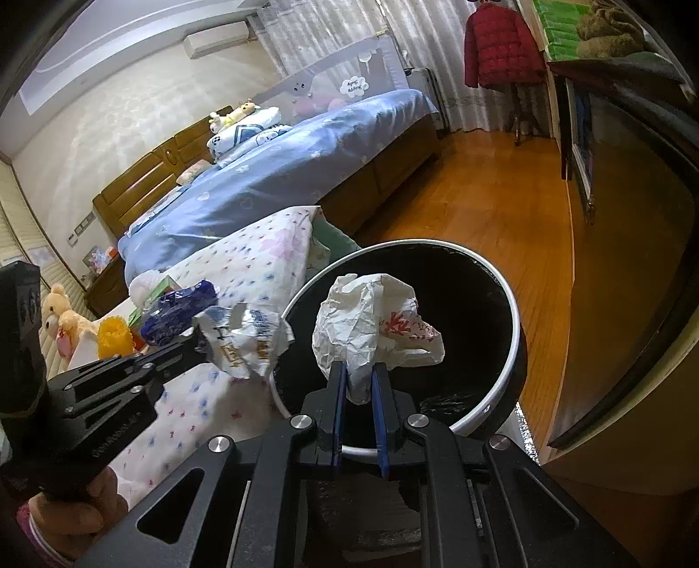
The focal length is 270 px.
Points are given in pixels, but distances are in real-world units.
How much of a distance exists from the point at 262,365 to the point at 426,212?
106.9 centimetres

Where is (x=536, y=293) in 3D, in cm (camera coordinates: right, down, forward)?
(51.7, -1.9, 63.2)

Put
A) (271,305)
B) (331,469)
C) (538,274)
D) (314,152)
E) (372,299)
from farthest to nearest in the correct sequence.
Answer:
(314,152)
(538,274)
(271,305)
(372,299)
(331,469)

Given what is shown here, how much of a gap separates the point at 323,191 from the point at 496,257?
608 millimetres

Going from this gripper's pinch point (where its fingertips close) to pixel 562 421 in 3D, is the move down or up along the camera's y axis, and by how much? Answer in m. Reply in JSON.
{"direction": "down", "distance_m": 0.149}

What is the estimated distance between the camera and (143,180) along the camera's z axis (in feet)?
4.797

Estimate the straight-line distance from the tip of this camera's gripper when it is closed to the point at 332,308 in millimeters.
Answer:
35

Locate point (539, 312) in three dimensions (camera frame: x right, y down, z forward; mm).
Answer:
(497, 32, 593)

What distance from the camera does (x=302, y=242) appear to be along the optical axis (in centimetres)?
32.1

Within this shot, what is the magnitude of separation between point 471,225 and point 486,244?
131mm

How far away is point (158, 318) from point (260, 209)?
530 millimetres

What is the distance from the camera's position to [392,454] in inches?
2.58

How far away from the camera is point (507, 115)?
1.462 metres

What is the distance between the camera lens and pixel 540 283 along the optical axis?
64.7cm

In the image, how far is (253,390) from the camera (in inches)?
6.80

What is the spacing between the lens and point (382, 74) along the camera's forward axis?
4.008ft

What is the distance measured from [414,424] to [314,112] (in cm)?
215.7

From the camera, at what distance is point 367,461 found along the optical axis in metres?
0.124

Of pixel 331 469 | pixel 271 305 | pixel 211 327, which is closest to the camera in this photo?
pixel 331 469

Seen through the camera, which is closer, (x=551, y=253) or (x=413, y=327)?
(x=413, y=327)

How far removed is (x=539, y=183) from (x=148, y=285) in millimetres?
1490

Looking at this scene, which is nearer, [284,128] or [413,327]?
[413,327]

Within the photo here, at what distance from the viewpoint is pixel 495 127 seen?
160.7 centimetres

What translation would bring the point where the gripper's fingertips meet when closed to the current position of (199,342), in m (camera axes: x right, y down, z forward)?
(-0.099, -0.010, 0.020)

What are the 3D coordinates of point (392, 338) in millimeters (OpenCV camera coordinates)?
(19, 19, 129)

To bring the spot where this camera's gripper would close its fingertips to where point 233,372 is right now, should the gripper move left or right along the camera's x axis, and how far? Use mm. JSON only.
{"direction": "left", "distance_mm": 77}

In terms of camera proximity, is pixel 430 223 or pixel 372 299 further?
pixel 430 223
